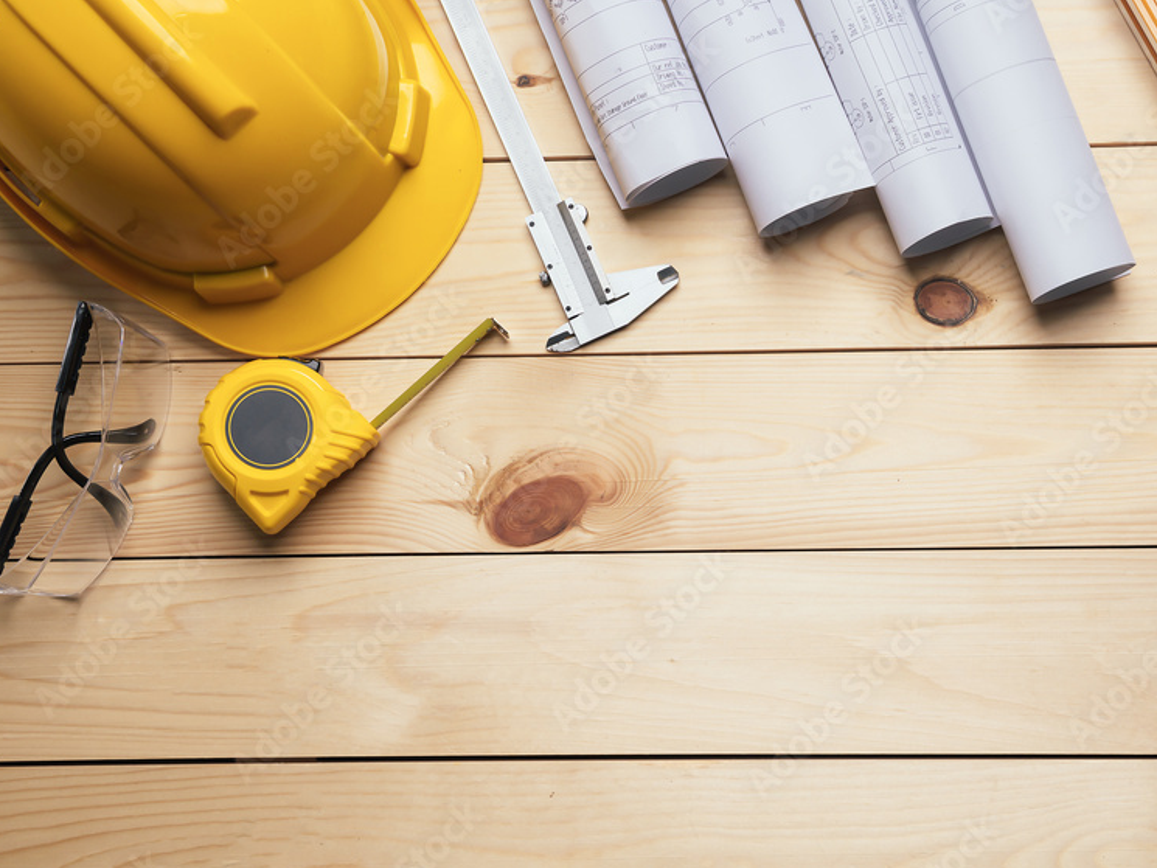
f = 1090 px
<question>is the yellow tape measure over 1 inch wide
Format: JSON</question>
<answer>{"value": true}</answer>
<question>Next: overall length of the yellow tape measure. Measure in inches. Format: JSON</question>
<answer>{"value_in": 5.6}</answer>
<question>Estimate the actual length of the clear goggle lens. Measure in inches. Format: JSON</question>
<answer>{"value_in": 5.1}</answer>
